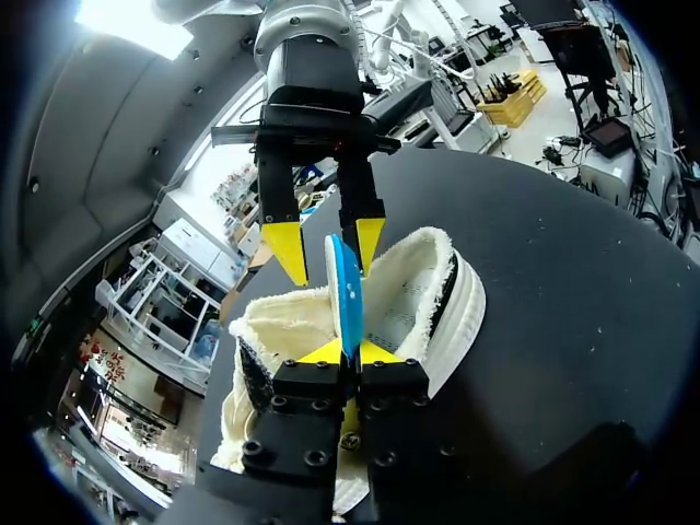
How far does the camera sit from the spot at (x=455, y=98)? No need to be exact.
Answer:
142 cm
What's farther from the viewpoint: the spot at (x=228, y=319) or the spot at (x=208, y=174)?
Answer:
the spot at (x=208, y=174)
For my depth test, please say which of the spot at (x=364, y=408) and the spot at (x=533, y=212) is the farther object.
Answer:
the spot at (x=533, y=212)
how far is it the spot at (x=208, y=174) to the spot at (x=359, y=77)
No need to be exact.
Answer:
523 cm
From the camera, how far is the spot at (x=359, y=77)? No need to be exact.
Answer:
13 cm
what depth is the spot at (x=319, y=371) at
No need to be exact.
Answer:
9 cm
